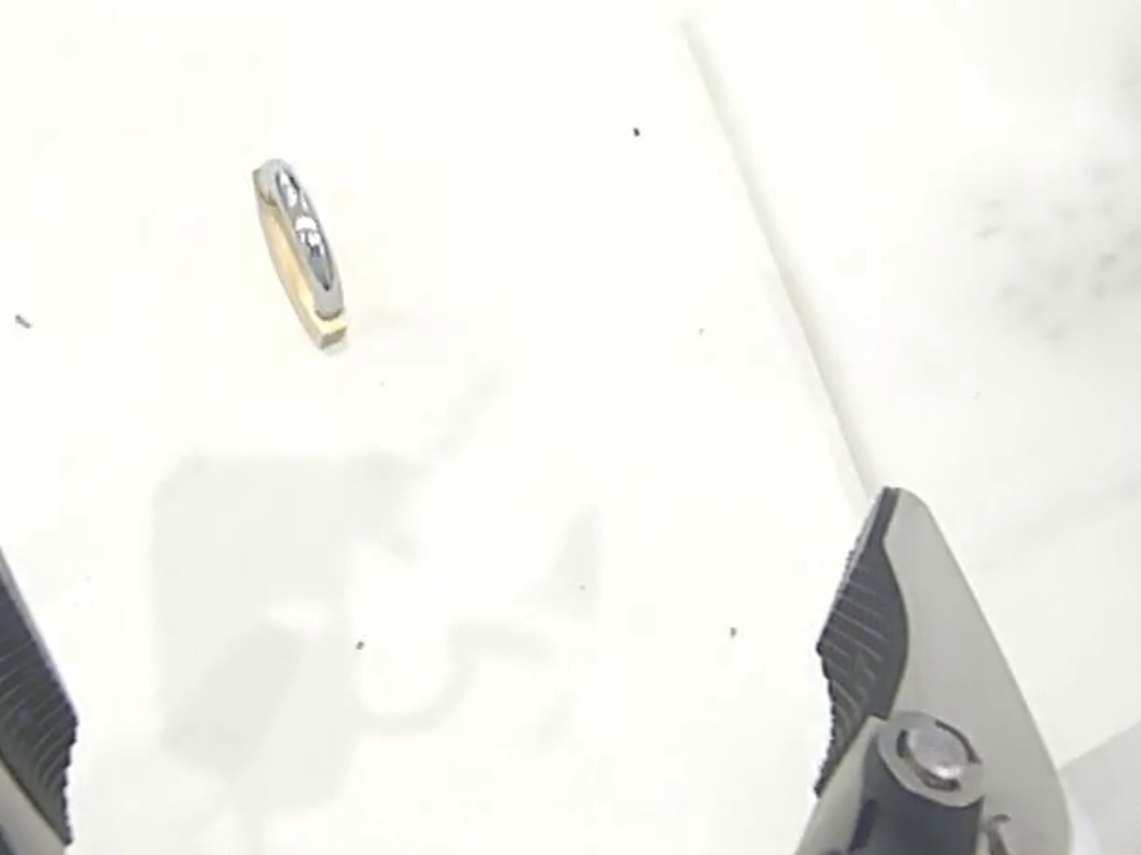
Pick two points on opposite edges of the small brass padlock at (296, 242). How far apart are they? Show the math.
True span ≈ 5.1 cm
Edges: (268, 160), (332, 345)
Apparent span = √((332 - 268)² + (345 - 160)²) = 196 px
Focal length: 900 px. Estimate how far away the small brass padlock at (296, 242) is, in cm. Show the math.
Distance from the camera = focal length · true span / apparent span = 900 · 5.1 / 196 = 23.4 cm
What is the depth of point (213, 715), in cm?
25.7
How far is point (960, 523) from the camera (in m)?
0.297
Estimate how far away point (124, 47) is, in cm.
24.7
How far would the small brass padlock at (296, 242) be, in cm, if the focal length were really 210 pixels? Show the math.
Distance from the camera = focal length · true span / apparent span = 210 · 5.1 / 196 = 5.5 cm
